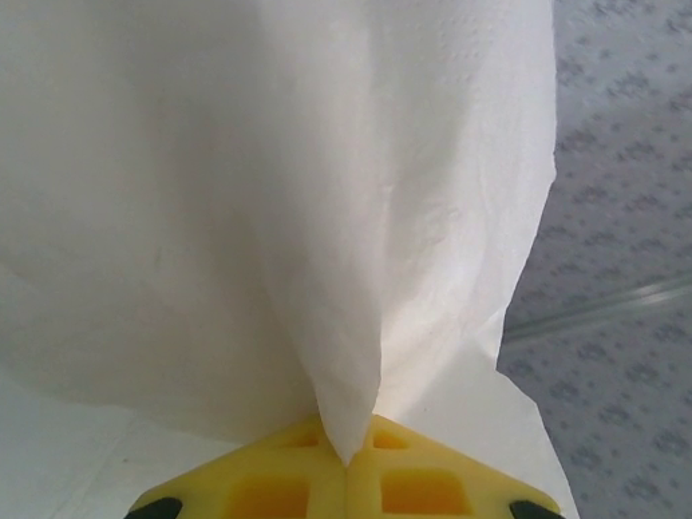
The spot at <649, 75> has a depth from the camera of 589 millimeters.
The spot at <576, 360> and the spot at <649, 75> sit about 548 millimeters from each other.
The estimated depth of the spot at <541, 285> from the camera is 932 millimeters.
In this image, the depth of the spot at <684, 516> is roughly 783 millimeters.
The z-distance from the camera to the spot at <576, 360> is 965 millimeters.
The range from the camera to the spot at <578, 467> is 877 millimeters.
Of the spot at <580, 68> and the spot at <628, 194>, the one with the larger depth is the spot at <628, 194>.
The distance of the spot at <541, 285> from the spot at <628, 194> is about 236 millimeters.
